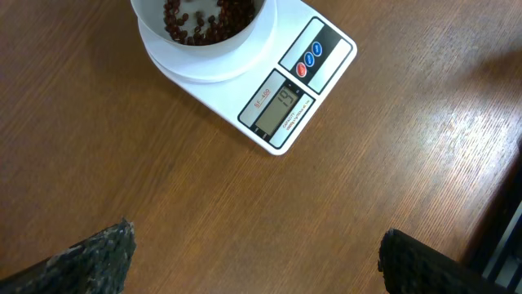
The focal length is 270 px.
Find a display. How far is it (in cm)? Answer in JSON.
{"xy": [285, 99], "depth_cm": 28.1}
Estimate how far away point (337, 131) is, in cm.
29.6
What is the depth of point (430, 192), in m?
0.289
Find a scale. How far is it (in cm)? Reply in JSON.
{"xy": [265, 84], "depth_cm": 27.9}
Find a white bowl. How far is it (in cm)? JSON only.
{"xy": [148, 13], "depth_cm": 24.0}
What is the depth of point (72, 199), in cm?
28.9
